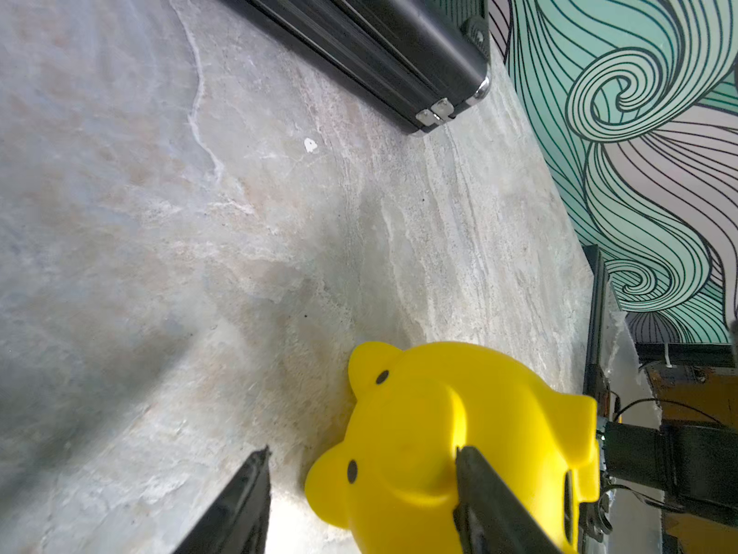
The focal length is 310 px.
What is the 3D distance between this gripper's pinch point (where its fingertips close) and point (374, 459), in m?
0.016

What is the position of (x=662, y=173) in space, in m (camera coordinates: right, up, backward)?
(0.421, 0.139, -0.461)

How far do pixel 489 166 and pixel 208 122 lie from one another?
0.275 meters

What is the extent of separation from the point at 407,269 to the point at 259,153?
11.8cm

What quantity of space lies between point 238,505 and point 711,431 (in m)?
0.479

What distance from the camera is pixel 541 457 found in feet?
0.328

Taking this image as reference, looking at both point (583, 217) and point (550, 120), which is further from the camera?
point (583, 217)

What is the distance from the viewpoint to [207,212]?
137 millimetres

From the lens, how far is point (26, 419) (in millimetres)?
93

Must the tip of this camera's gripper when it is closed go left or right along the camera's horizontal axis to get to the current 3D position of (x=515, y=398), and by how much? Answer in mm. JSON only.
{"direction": "right", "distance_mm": 54}

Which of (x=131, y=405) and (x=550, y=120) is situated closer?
(x=131, y=405)

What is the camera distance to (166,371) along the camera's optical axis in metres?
0.119

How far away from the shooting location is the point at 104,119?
11.7cm

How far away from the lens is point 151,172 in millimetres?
125

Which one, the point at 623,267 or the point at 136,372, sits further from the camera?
the point at 623,267

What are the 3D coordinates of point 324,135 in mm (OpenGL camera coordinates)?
(-28, 80, -187)

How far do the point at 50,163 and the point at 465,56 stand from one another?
0.648 ft

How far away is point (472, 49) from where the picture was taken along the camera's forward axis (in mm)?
181

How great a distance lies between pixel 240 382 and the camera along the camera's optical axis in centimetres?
13.6

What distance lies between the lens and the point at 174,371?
0.394 ft

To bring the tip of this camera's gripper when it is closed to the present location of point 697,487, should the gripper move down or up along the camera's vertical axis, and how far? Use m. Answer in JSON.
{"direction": "down", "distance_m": 0.145}

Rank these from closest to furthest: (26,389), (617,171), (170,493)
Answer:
(26,389) → (170,493) → (617,171)

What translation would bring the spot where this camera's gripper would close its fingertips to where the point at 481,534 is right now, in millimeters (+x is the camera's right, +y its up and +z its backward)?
(30, -5, 21)

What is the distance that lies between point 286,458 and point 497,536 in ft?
0.357

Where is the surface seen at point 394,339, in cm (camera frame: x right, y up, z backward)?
(1.6, -3.9, -20.4)

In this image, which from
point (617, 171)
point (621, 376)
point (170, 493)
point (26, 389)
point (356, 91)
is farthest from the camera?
point (621, 376)

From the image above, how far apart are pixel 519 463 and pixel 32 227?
17.4cm
